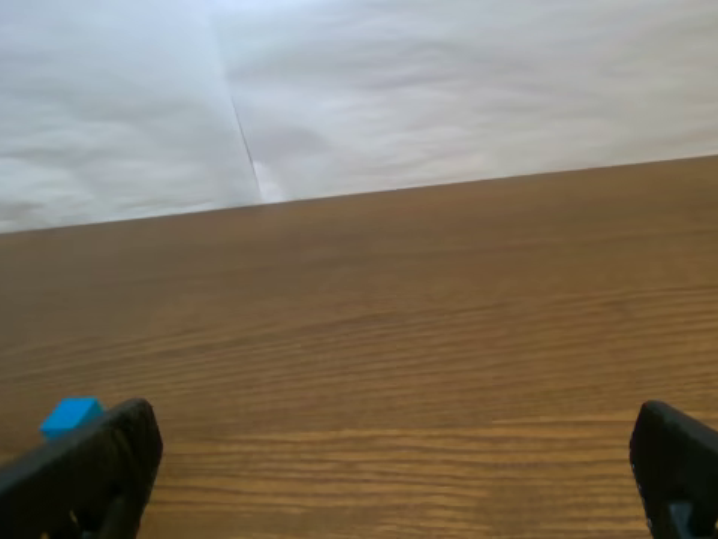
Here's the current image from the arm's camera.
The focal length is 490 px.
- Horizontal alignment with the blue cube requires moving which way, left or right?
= left
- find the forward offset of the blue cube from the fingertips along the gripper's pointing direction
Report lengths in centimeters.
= 17.3
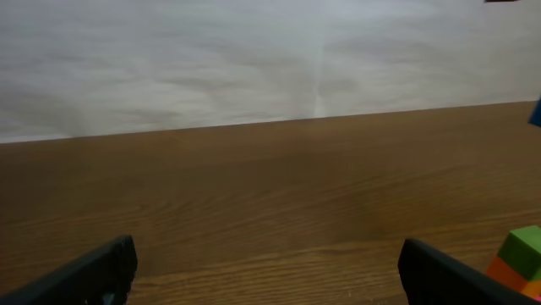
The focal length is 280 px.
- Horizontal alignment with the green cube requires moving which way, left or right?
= right
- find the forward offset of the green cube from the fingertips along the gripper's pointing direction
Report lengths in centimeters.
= 10.6
